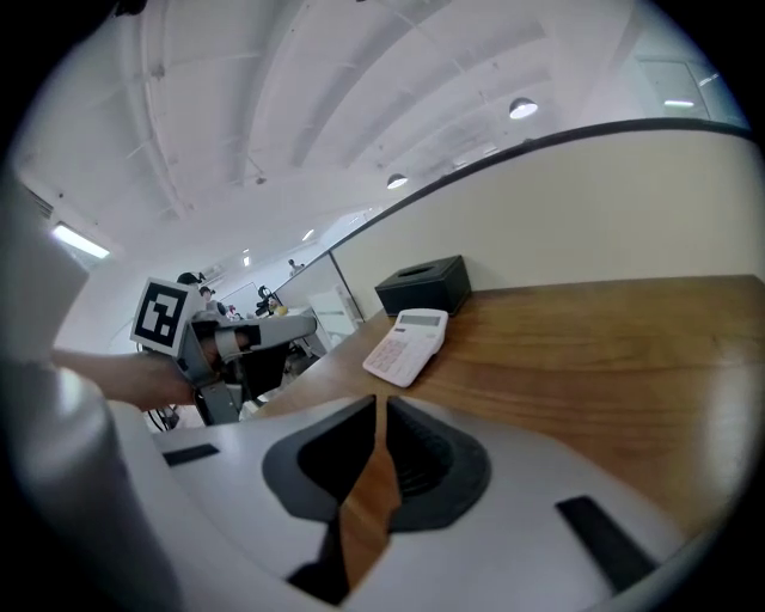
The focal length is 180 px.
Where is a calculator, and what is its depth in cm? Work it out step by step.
Location: (407, 344)
Endpoints: (383, 380), (435, 308)
Size in pixels = sqrt((435 - 383)**2 + (380 - 308)**2) = 89 px
Physical size ~ 15.3 cm
Distance from the camera = focal length * physical size / size in pixels = 180 * 15.3 / 89 = 30.9 cm
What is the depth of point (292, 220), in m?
3.87
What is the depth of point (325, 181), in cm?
369.7
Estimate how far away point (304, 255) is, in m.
4.74
